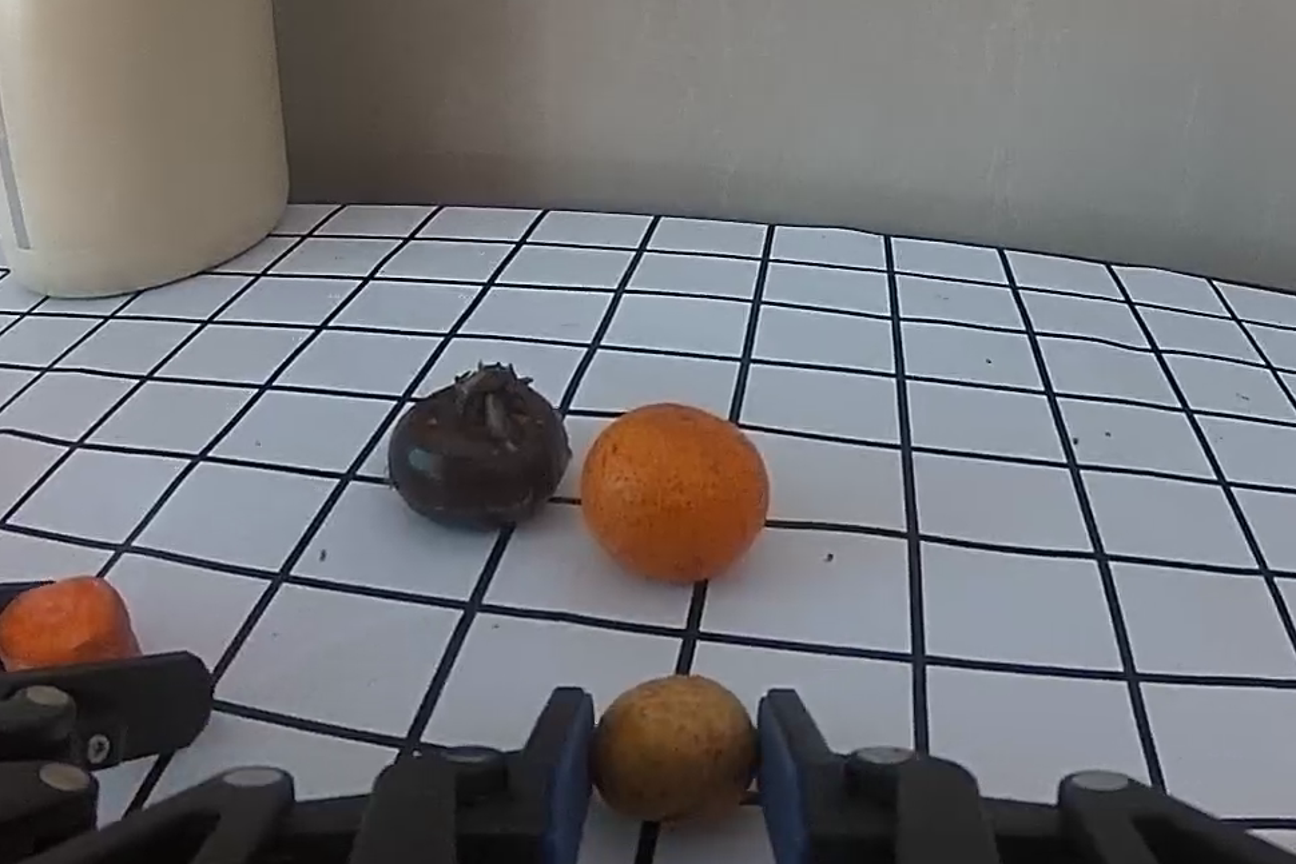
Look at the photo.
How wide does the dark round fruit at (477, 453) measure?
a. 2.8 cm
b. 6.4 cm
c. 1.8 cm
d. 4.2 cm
d.

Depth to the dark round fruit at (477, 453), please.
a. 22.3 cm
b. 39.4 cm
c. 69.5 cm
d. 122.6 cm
a.

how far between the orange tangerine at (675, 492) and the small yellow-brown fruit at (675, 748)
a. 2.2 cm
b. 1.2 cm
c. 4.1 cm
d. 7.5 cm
d.

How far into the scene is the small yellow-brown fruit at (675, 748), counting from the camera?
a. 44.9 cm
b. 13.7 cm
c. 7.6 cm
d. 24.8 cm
b.

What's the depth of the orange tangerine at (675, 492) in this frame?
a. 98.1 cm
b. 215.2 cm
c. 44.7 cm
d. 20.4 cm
d.

